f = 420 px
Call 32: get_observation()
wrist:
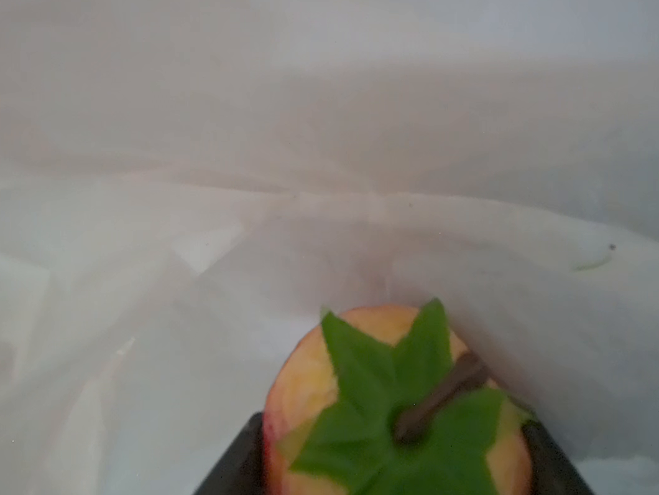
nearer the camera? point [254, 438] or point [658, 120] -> point [658, 120]
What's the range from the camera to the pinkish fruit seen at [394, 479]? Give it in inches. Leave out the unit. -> 2.8
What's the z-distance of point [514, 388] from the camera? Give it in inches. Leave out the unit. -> 3.7
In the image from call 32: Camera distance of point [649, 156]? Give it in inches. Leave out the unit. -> 2.5
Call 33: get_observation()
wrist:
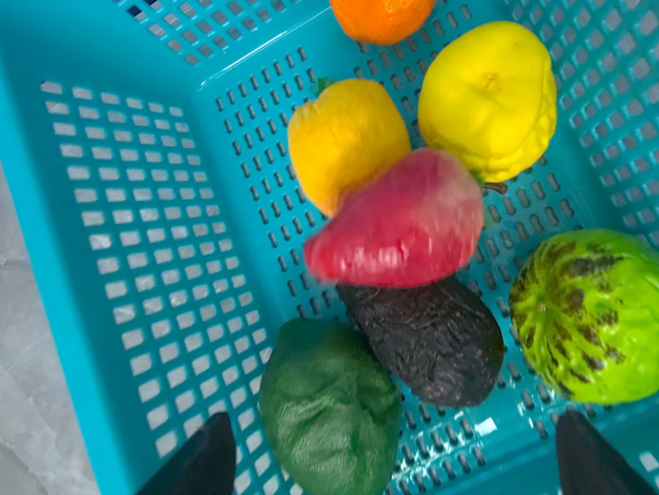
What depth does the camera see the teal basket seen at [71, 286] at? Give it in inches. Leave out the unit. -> 7.3
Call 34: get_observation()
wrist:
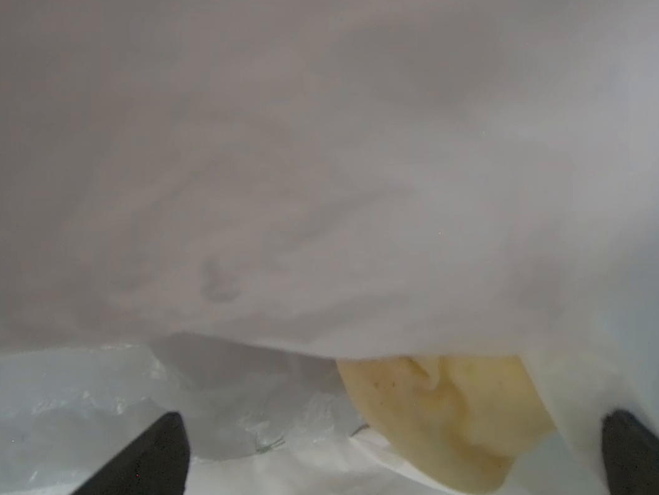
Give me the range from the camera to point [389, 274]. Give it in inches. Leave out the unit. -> 6.2
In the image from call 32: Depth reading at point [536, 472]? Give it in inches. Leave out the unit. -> 3.0
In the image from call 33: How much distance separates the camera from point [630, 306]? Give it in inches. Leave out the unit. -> 5.6
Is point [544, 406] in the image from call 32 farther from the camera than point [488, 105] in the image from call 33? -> No
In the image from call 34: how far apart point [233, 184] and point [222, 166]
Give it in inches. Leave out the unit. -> 0.3
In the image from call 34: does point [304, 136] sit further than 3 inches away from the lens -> Yes
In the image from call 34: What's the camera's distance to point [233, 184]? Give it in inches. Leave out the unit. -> 6.1
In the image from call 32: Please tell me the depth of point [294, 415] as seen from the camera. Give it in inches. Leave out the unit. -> 3.2
